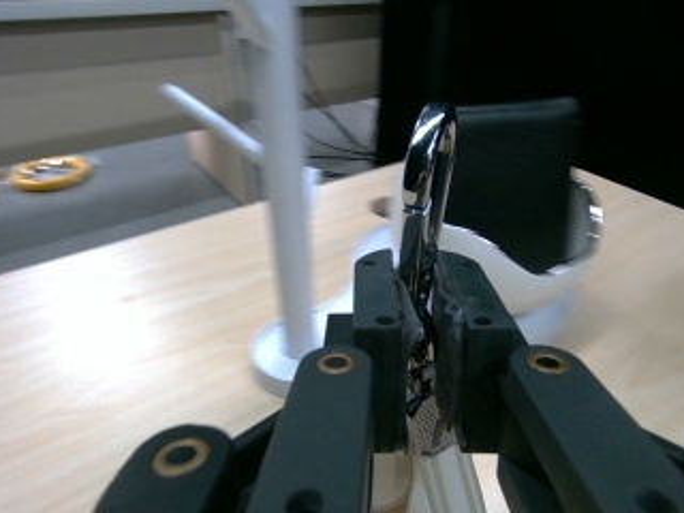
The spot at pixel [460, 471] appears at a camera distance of 3.7 inches.
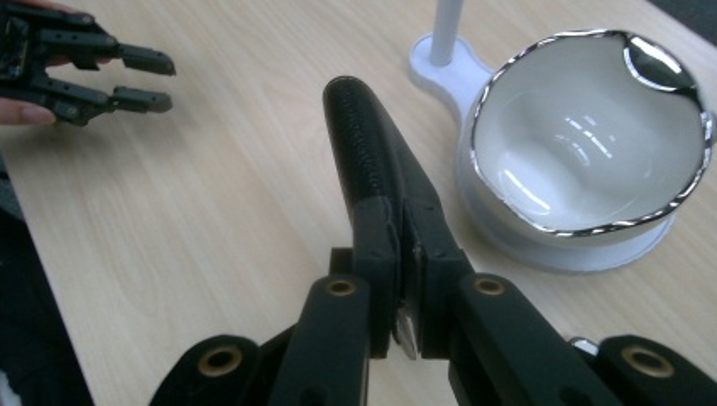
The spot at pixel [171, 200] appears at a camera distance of 12.5 inches.
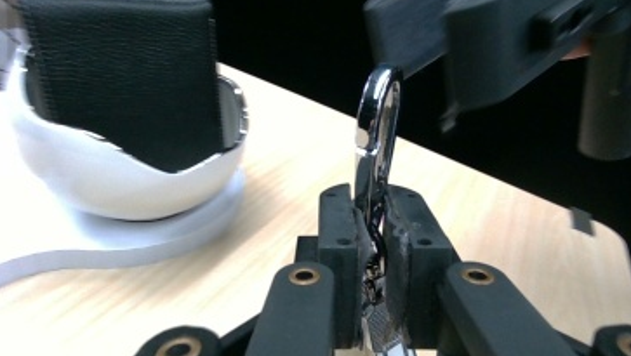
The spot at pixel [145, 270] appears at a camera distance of 9.3 inches.
